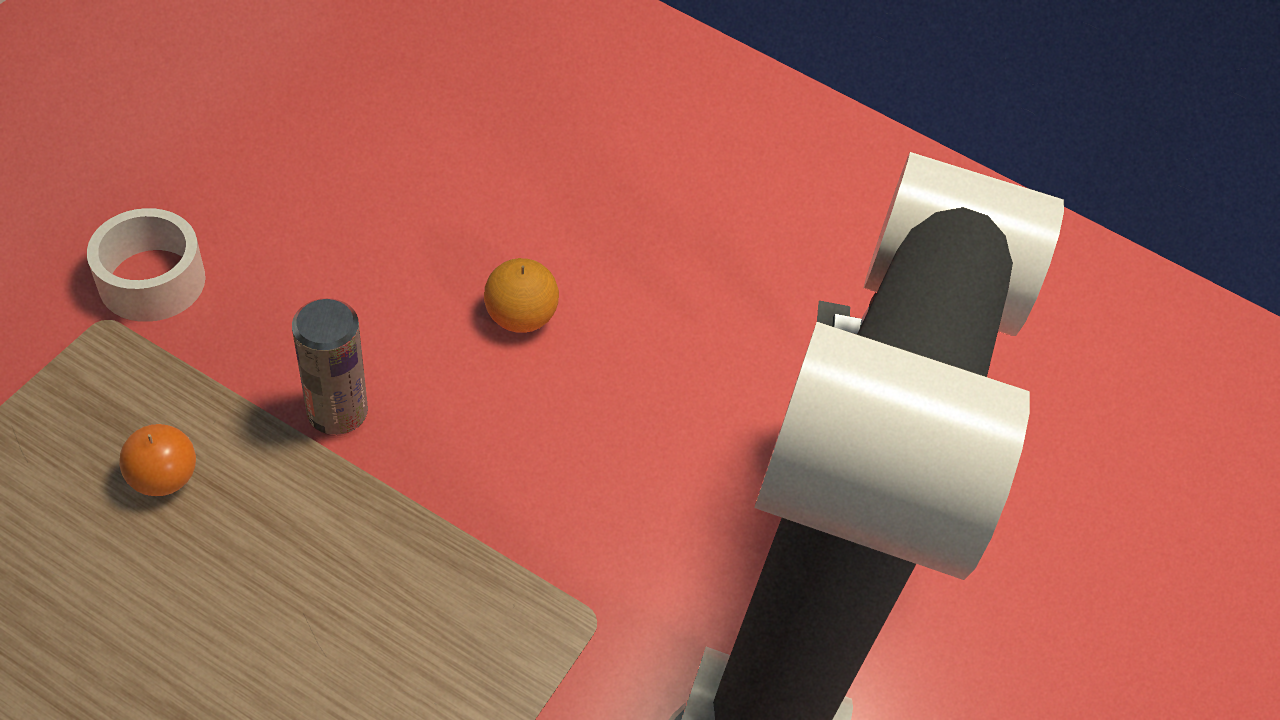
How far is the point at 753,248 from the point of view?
1.364m

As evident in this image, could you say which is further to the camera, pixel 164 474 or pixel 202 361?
pixel 202 361

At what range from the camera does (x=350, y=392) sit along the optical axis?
114.1cm

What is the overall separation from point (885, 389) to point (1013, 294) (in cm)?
30.0

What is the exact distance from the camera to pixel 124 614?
3.504ft

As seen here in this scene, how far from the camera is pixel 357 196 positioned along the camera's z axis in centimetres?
135.1

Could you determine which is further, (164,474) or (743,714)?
(164,474)

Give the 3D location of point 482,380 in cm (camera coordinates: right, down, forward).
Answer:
(-14.4, 1.9, 123.6)

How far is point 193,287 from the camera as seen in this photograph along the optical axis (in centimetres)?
124.2

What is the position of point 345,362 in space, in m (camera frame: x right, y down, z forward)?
(-0.240, 0.002, 1.104)

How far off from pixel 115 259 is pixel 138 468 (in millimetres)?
262

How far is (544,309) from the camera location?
1236mm

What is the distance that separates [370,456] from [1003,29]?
191.8 cm

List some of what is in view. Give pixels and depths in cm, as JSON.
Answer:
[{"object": "can", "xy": [330, 365], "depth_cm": 109.8}]

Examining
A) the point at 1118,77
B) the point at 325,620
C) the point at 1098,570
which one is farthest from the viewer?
the point at 1118,77

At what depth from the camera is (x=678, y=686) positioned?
108.3 centimetres

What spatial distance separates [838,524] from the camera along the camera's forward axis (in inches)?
26.28

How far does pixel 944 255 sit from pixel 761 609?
0.243 meters
